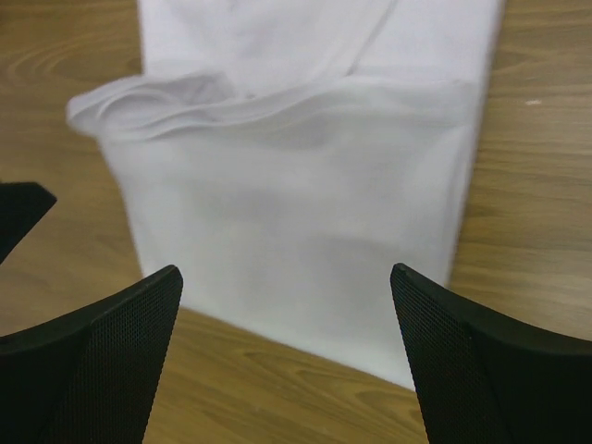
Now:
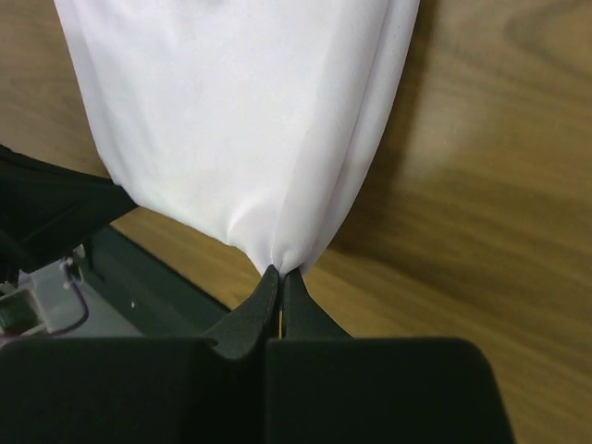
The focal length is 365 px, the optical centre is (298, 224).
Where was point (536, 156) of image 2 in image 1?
out of view
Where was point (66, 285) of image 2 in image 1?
out of view
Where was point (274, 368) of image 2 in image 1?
on the gripper
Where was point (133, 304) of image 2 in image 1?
out of view
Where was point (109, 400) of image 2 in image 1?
on the gripper
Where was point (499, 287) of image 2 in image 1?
out of view
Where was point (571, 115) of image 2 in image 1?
out of view
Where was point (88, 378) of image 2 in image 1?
on the gripper
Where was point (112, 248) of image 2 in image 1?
out of view
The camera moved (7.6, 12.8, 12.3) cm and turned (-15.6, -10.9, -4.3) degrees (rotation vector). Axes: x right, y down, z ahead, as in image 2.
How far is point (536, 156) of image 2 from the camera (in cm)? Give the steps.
Match in image 1: out of view, so can't triangulate
Depth ≈ 10.6 cm
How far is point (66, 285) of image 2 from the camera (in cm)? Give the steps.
Match in image 1: out of view, so can't triangulate
Depth ≈ 51.6 cm
